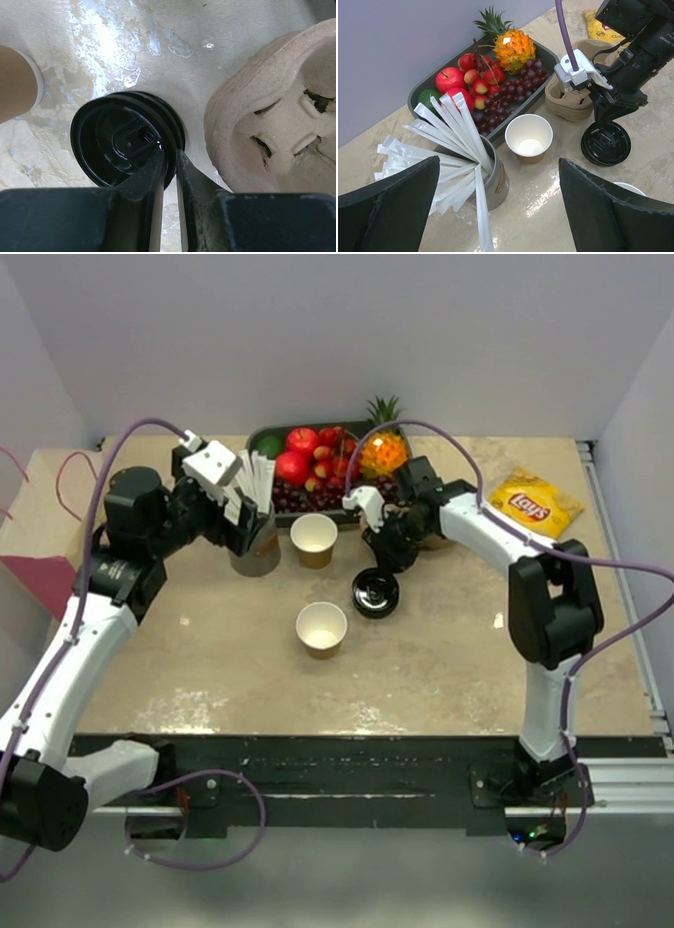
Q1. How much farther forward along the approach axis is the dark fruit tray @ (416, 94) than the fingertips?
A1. Approximately 12.7 inches

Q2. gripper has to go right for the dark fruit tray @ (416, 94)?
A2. No

